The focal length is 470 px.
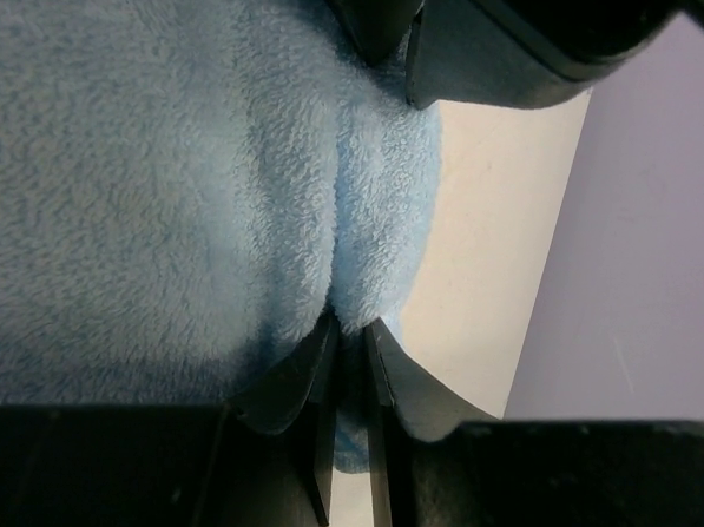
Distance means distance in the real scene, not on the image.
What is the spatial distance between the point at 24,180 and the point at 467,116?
195mm

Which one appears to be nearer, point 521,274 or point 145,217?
point 145,217

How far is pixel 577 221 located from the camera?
51.8 cm

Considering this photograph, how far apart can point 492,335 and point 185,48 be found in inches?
12.63

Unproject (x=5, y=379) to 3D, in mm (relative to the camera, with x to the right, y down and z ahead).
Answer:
(-62, 21, 82)

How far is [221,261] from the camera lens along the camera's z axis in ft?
0.36

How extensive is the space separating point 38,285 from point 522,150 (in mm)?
304

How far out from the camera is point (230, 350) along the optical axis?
0.382 ft

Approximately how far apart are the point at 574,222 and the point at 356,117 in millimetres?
473

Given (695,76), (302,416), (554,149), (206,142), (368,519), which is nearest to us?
(302,416)

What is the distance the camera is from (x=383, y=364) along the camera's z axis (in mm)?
103

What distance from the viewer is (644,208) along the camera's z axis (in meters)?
0.49

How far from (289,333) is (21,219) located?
0.07 metres

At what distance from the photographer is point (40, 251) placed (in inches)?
3.20

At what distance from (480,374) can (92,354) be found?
313 mm

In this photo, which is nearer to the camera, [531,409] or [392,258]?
[392,258]

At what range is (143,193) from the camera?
0.304 feet

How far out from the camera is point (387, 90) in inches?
4.81

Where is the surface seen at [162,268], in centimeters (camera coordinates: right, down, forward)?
(-4.1, 0.1, 9.9)

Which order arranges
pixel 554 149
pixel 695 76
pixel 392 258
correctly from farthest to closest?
pixel 695 76, pixel 554 149, pixel 392 258

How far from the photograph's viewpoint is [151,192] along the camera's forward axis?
0.09m

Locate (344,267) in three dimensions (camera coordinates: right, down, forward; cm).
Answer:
(-0.2, 0.1, 12.7)
